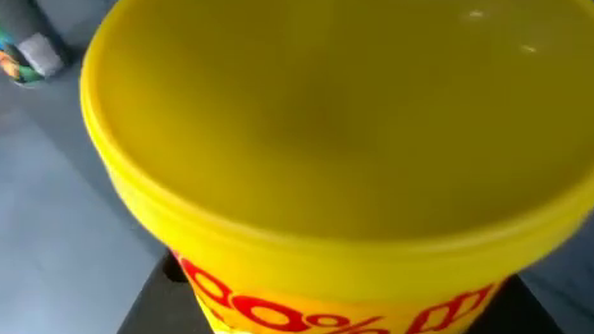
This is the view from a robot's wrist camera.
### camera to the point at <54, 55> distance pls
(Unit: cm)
40.7

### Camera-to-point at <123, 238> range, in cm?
29.7

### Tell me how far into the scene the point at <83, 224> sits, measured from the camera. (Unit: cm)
30.8

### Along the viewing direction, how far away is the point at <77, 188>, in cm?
33.0

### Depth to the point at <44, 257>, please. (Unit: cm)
29.2

